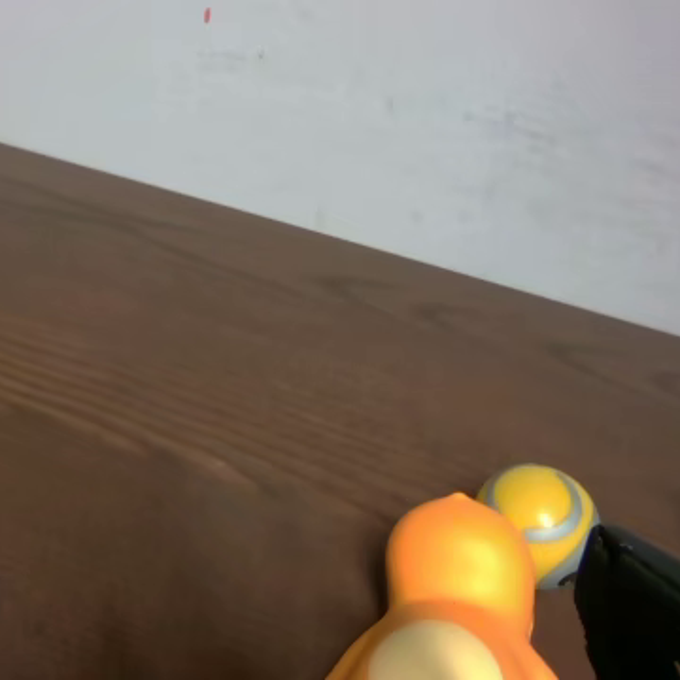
Should a hand pushing the ball seen at (539, 497) toward the gripper rest on its right side, camera's view? Yes
When packing items in order from the camera's right side to its left side, would the gripper be packed after the ball seen at (539, 497)? Yes
Were the orange toy seen at (450, 633) exchanged with an item placed at the very middle of the picture, in which direction, left or right, would the orange toy seen at (450, 633) be carried? Left
